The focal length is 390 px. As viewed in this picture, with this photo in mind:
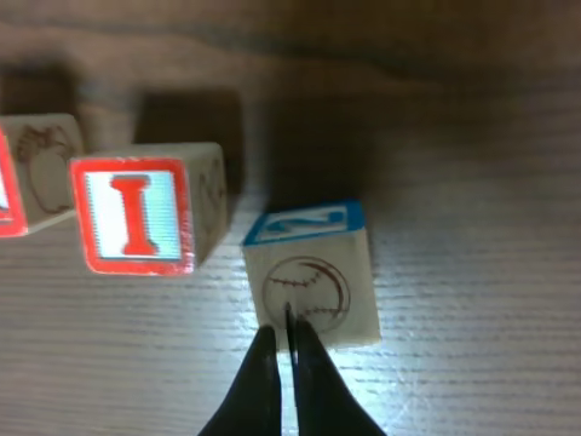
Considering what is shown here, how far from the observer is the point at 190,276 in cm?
12.9

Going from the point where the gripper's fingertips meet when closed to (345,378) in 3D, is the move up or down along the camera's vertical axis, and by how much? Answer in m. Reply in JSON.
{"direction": "down", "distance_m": 0.019}

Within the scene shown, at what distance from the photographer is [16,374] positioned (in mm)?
150

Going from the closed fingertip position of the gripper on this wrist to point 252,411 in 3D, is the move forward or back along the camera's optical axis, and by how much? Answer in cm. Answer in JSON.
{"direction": "back", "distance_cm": 3.5}

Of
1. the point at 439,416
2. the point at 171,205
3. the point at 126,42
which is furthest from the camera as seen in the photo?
the point at 439,416

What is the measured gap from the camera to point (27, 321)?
0.466ft

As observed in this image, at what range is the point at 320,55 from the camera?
10.7 cm

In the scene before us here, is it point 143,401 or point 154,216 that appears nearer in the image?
point 154,216

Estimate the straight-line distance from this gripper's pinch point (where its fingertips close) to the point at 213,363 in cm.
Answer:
5.1

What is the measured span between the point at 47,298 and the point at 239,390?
0.108 m

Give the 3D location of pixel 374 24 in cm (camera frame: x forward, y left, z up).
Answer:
(10.3, -2.2, 5.1)

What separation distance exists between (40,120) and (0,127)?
0.014m

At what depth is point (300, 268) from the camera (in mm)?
96

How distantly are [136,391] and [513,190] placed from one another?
144 mm

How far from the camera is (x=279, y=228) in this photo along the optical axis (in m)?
0.105

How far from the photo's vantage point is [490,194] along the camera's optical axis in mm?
111

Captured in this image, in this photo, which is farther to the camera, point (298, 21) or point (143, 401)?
point (143, 401)

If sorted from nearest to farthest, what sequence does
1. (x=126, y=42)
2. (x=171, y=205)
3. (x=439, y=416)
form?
(x=171, y=205) → (x=126, y=42) → (x=439, y=416)

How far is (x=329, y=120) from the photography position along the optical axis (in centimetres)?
11.1

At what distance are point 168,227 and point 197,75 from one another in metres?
0.047

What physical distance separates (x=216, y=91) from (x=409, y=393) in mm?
114

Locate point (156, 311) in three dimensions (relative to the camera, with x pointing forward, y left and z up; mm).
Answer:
(134, 46, -32)

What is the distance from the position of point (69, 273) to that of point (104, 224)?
0.054 m

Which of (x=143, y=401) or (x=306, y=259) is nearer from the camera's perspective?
(x=306, y=259)

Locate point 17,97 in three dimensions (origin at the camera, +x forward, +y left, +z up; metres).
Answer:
(0.120, 0.086, 0.038)

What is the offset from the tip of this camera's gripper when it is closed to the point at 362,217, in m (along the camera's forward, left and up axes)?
(0.008, -0.022, 0.035)

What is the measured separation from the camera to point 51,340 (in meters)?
0.143
